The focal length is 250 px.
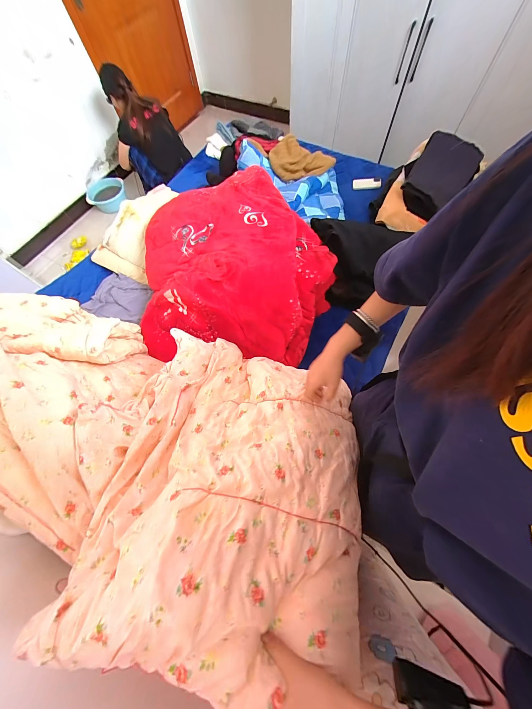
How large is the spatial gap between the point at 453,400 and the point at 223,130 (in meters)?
2.049

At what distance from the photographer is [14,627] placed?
1.271 feet

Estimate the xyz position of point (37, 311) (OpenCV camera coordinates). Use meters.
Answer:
(-0.651, -0.124, 0.712)

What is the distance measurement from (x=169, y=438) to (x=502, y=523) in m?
0.465

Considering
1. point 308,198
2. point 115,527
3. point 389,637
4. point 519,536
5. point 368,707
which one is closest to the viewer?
point 519,536

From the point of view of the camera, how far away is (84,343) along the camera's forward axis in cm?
64.9

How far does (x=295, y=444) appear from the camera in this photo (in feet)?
1.465

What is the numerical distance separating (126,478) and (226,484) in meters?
0.189

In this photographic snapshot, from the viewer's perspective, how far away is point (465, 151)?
3.690ft

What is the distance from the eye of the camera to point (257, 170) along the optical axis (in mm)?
1015

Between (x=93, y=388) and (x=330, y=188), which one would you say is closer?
(x=93, y=388)

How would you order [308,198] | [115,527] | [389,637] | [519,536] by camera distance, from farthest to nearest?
[308,198]
[389,637]
[115,527]
[519,536]

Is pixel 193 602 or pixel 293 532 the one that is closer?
pixel 193 602

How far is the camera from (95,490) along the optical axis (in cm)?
42.5

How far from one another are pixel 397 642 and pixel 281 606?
32.0cm

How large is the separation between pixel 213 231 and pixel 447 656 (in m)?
1.338

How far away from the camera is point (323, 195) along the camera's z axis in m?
1.310

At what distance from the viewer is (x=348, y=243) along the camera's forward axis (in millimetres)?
990

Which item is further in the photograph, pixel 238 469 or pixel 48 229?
pixel 48 229

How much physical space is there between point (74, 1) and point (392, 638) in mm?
3299

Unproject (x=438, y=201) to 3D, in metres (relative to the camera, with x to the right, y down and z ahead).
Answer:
(0.797, -0.708, 1.154)

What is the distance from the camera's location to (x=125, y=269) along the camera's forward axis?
125.3cm

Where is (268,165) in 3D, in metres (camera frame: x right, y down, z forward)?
(0.012, -0.984, 1.295)
